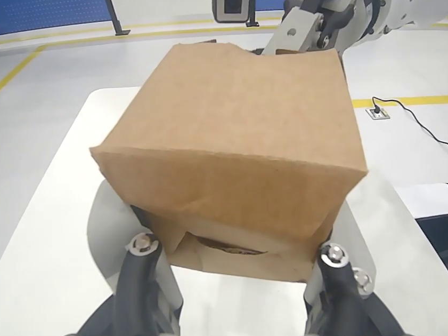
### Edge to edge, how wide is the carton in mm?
~81 millimetres.

